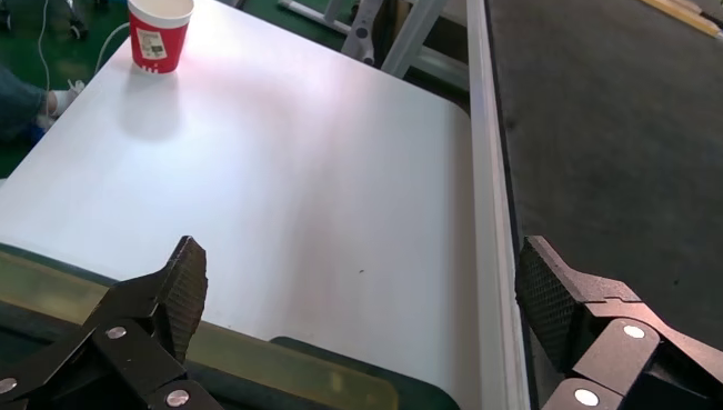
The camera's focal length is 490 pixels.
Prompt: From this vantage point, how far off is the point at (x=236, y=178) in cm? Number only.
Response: 63.0

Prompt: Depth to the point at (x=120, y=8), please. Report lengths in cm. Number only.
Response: 192.9

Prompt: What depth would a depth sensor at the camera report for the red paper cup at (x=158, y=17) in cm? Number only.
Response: 60.7

